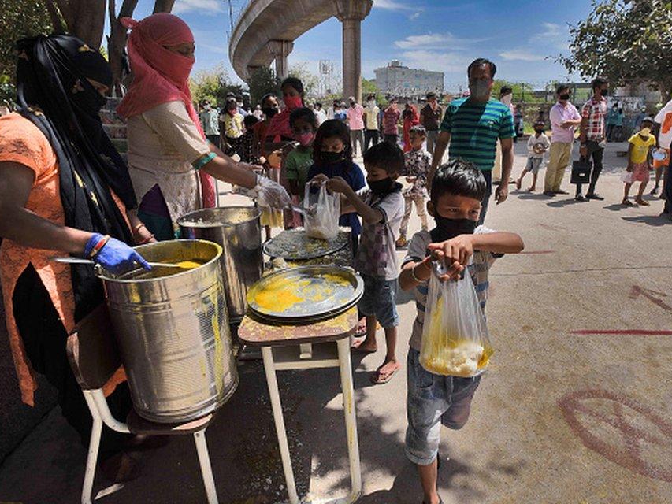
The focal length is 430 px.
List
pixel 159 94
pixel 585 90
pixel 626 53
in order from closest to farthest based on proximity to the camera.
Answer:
pixel 159 94
pixel 626 53
pixel 585 90

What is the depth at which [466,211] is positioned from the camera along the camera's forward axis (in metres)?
1.63

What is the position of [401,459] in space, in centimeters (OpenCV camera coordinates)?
(32, 102, 209)

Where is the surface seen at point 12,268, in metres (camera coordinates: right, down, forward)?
(-1.24, 0.07, 1.70)

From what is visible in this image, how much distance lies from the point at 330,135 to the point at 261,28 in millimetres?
30411

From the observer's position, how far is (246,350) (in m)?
2.54

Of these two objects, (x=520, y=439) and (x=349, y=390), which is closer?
(x=349, y=390)

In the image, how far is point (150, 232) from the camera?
2.26m

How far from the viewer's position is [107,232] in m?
1.82

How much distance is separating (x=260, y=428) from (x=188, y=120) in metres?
1.63

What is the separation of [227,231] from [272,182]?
47cm

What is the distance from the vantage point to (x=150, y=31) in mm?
2071

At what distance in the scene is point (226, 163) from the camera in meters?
2.11

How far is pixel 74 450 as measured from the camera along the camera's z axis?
2262 millimetres

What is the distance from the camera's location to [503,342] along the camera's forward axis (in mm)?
3065

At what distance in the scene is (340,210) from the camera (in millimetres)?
2602

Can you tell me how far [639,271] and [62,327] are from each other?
472 centimetres

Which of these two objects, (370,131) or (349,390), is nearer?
(349,390)

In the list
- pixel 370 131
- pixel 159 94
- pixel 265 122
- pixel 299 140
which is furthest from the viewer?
pixel 370 131

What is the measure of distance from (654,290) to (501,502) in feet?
9.55

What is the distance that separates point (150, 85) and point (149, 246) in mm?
824

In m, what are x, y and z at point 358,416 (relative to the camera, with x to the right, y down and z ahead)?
(0.13, 0.93, 2.40)

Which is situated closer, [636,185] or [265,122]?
[265,122]
